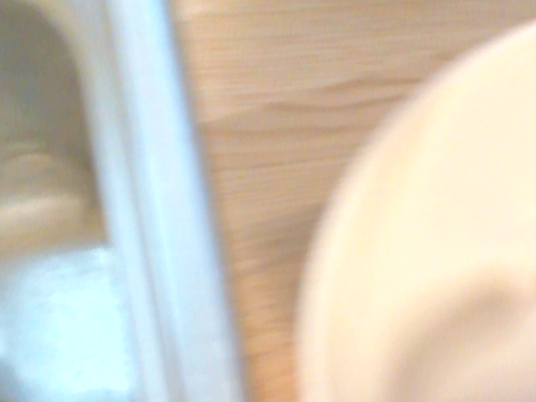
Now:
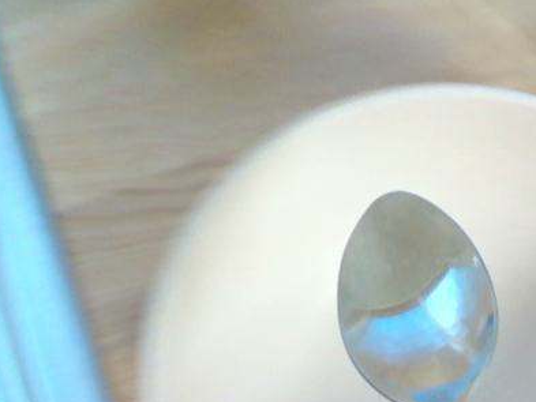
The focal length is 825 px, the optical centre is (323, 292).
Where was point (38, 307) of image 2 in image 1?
[173, 222]
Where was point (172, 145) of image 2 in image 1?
[329, 58]
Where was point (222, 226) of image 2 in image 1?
[400, 148]
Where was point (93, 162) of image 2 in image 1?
[242, 71]
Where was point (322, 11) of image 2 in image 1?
out of view
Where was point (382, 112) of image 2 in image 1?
out of view
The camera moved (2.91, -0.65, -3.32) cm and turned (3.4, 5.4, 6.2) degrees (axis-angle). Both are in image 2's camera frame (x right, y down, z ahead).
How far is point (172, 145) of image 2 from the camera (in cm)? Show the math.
In image 1: (329, 58)
Lens distortion: small
With the camera's turn undone = (329, 58) rotated by (-3.4, -5.4, -6.2) degrees = (229, 114)
Parallax in x = 229 - 172 = 57 px
Pixels from centre = 229 - 323 = -94 px
Depth = (focal length * move right - pixels from centre * move ahead) / parallax = (825 * 2.91 - (-94) * (-3.32)) / 57 = (2400.75 - 312.08) / 57 = 2088.67 / 57 = 36.6 cm
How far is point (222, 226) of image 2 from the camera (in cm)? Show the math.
In image 1: (400, 148)
Lens distortion: small
With the camera's turn undone = (400, 148) rotated by (-3.4, -5.4, -6.2) degrees = (309, 195)
Parallax in x = 309 - 222 = 87 px
Pixels from centre = 309 - 323 = -14 px
Depth = (focal length * move right - pixels from centre * move ahead) / parallax = (825 * 2.91 - (-14) * (-3.32)) / 87 = (2400.75 - 46.48) / 87 = 2354.27 / 87 = 27.1 cm
